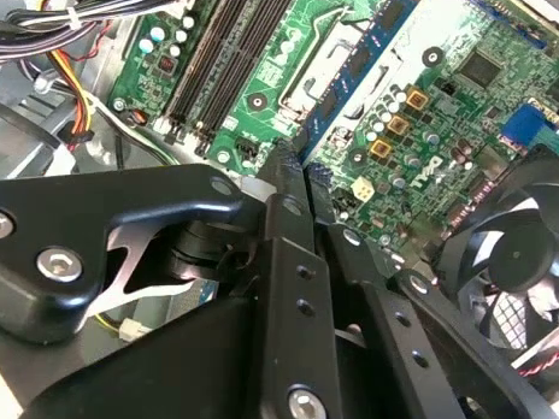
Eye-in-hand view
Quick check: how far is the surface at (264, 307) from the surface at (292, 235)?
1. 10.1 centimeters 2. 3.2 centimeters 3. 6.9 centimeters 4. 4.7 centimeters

2.

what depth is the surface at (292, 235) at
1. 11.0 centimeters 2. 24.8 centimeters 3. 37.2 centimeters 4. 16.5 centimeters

1.

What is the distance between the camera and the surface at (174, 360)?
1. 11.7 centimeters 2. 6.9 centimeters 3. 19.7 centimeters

2.

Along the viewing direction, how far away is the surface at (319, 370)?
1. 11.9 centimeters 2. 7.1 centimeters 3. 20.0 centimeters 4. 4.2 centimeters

2.

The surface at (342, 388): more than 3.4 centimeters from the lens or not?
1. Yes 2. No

1.

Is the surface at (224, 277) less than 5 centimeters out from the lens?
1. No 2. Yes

1.

